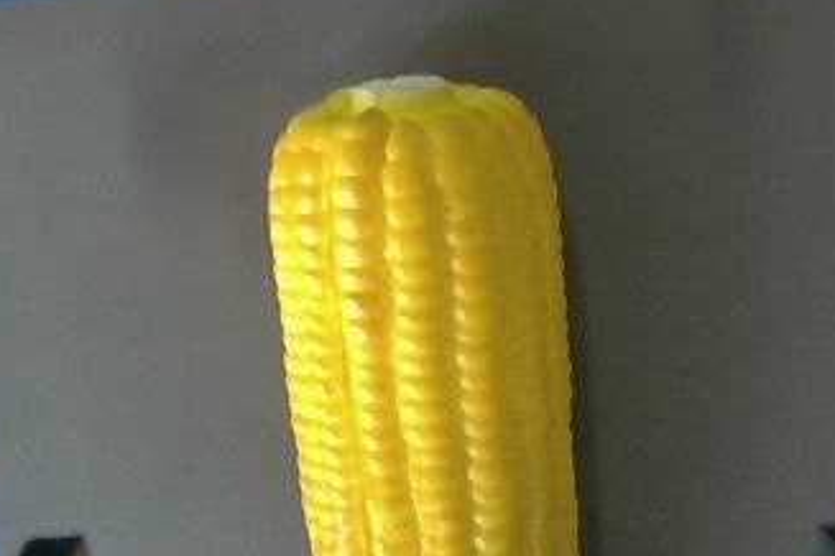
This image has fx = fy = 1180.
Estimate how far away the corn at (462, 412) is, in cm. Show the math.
True span ≈ 4.8 cm
Endpoints: (295, 425), (567, 405)
Span in the image = √((567 - 295)² + (425 - 405)²) = 273 px
Distance from the camera = focal length · true span / span in the image = 1180 · 4.8 / 273 = 20.7 cm
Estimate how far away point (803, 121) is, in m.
0.228
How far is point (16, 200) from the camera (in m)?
0.230
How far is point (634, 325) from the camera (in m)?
0.235
